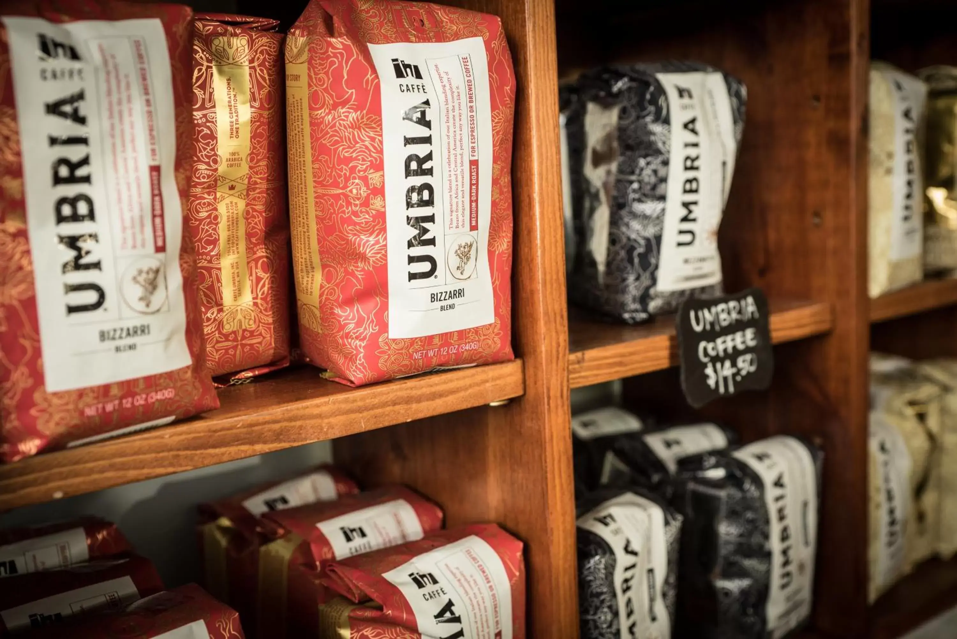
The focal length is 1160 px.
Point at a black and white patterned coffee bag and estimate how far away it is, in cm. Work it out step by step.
Pixel: (649, 183)
Opposite edges: (630, 322), (666, 62)
Apparent size = sqrt((666 - 630)^2 + (322 - 62)^2) = 262 px
True size ≈ 19.0 cm
Depth = focal length * true size / apparent size = 1160 * 19.0 / 262 = 84.1 cm
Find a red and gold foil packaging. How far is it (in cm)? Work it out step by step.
Pixel: (239, 194)
Opposite edges: (233, 16), (245, 378)
Apparent size = sqrt((245 - 233)^2 + (378 - 16)^2) = 362 px
True size ≈ 20.3 cm
Depth = focal length * true size / apparent size = 1160 * 20.3 / 362 = 65.0 cm
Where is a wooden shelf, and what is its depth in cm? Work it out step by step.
Pixel: (662, 342)
Opposite edges: (568, 358), (831, 314)
Apparent size = sqrt((831 - 568)^2 + (358 - 314)^2) = 267 px
True size ≈ 18.1 cm
Depth = focal length * true size / apparent size = 1160 * 18.1 / 267 = 78.6 cm
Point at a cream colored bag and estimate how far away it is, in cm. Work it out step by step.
Pixel: (895, 179)
Opposite edges: (893, 290), (895, 68)
Apparent size = sqrt((895 - 893)^2 + (290 - 68)^2) = 222 px
True size ≈ 18.2 cm
Depth = focal length * true size / apparent size = 1160 * 18.2 / 222 = 95.1 cm
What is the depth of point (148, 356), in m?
0.567
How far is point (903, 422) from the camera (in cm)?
101.4
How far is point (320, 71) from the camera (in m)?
0.625
